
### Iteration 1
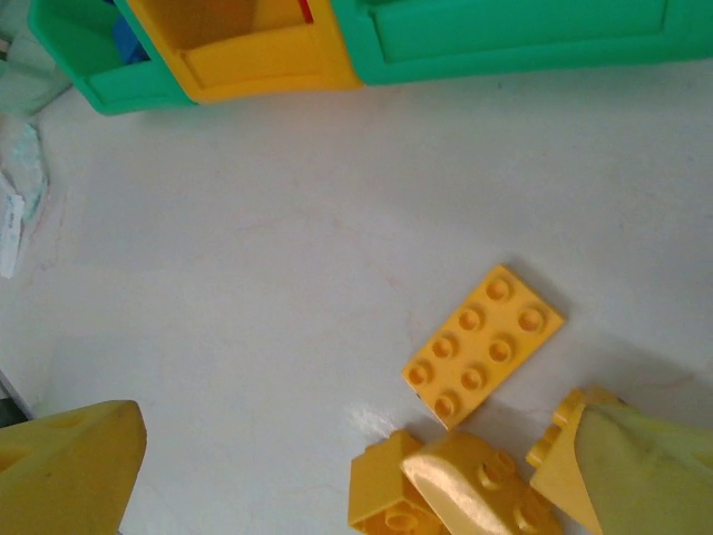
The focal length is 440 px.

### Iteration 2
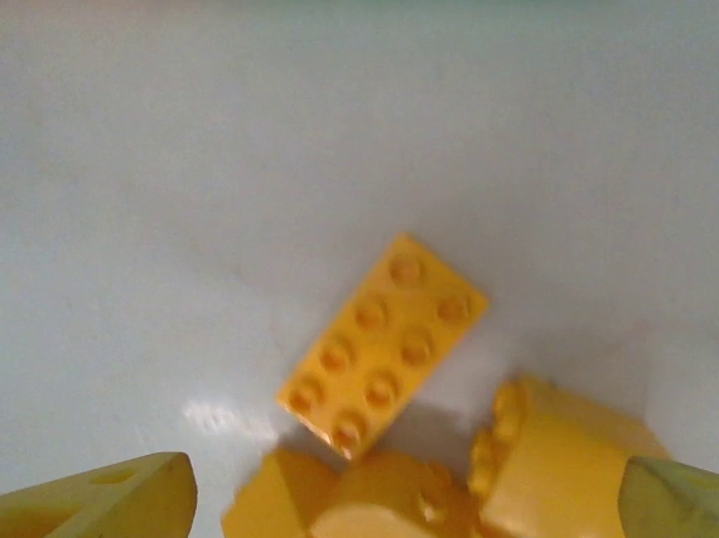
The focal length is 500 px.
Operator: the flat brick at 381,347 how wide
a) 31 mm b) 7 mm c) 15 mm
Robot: a)
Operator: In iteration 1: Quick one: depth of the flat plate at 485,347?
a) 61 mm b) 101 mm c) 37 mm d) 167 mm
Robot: d)
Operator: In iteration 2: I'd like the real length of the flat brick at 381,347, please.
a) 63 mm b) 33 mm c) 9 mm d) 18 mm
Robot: a)
